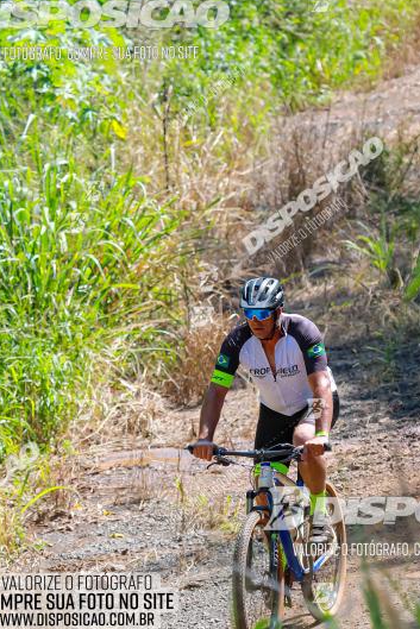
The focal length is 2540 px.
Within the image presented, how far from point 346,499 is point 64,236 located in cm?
435

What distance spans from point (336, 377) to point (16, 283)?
3.32 m

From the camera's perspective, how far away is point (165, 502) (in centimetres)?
1873

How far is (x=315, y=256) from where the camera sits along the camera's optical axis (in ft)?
86.9

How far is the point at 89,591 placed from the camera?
1607 cm

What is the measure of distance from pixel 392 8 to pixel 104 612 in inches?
959

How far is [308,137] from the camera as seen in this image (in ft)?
90.7

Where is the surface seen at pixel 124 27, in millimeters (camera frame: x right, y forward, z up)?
(-1015, 30192, 3401)

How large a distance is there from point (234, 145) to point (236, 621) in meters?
14.5

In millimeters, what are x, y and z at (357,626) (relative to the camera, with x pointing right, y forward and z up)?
(796, 13658, -1682)

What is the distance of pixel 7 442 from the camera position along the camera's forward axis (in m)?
18.6

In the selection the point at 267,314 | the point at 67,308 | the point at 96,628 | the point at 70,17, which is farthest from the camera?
the point at 70,17

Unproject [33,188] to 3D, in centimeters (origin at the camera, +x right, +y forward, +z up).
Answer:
(-150, 2174, 108)

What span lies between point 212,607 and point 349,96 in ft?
66.5

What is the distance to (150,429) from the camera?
20.9 meters

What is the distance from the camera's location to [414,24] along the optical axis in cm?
3773

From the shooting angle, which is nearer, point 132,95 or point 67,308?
point 67,308

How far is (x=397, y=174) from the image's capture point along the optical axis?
27.8m

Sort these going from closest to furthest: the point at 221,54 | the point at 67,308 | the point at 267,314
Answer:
the point at 267,314, the point at 67,308, the point at 221,54

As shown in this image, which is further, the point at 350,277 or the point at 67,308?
the point at 350,277

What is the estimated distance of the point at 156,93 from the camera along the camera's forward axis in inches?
1063

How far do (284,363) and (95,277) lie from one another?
8638mm

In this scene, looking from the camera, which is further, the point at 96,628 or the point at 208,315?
the point at 208,315
